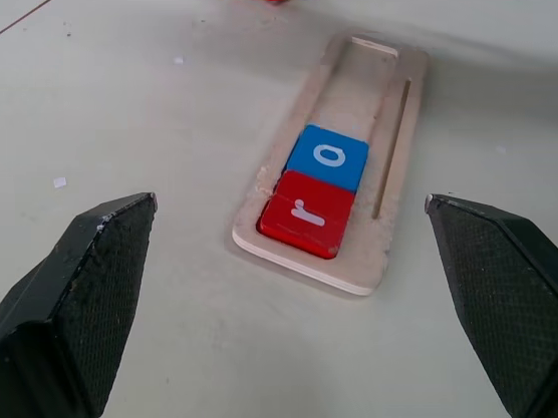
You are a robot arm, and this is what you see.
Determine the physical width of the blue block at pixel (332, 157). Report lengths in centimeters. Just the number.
3.2

